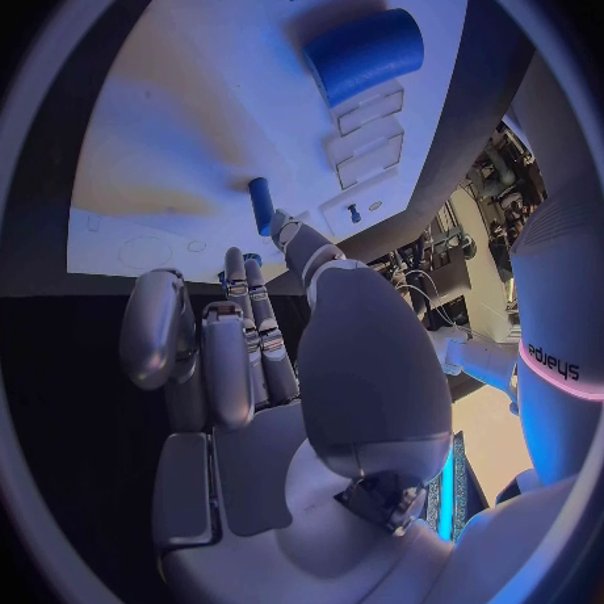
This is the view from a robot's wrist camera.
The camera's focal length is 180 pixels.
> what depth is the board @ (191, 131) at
3.0 in from the camera.
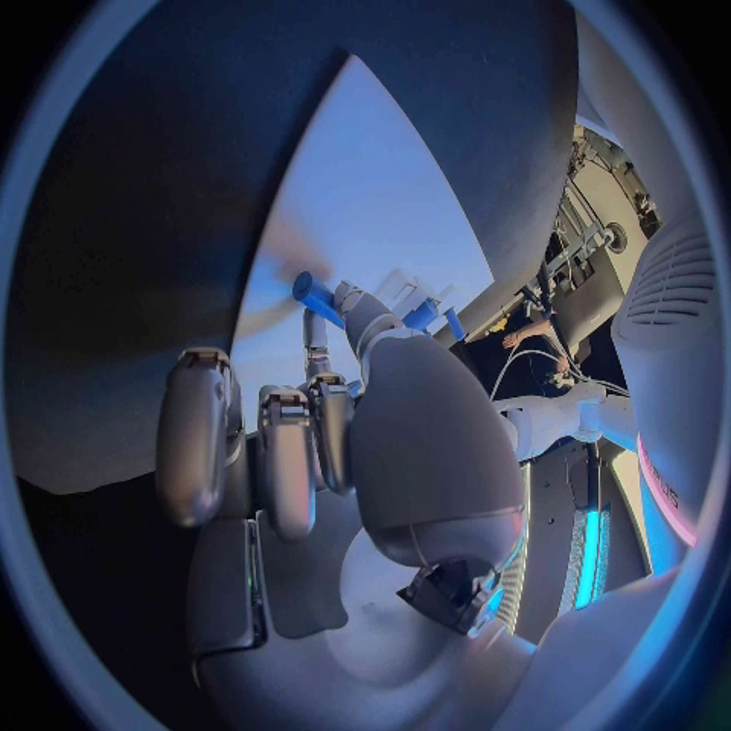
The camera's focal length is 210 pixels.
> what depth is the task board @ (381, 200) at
3.8 in from the camera.
